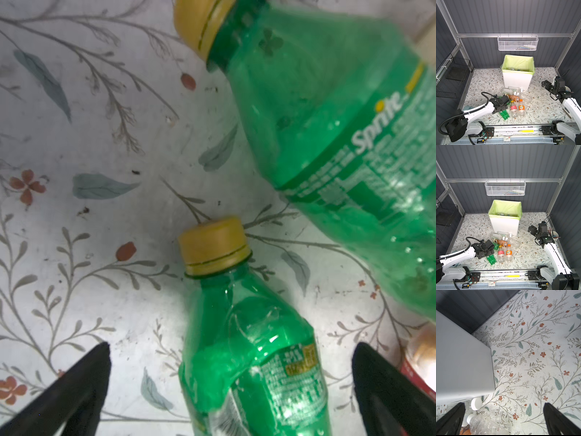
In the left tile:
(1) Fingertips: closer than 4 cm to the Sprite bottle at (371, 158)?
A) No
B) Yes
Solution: A)
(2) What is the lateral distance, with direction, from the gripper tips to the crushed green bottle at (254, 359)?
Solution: 0.4 in right
